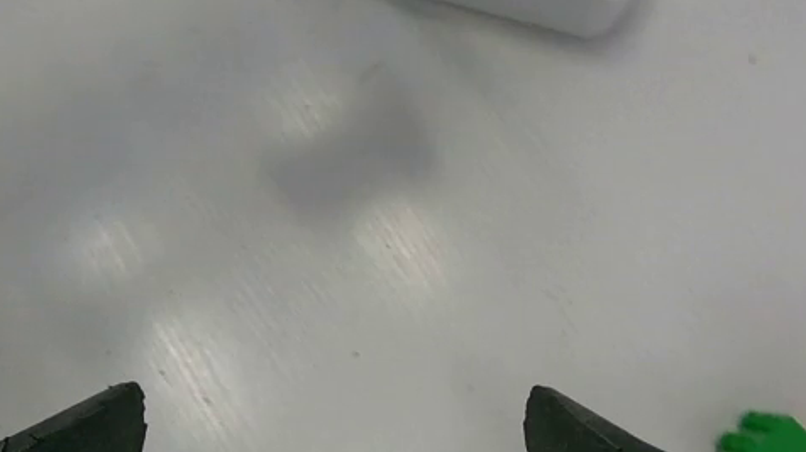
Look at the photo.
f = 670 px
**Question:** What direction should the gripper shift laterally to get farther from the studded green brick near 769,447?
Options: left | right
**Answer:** left

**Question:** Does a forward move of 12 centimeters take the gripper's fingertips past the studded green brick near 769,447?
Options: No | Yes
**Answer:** Yes

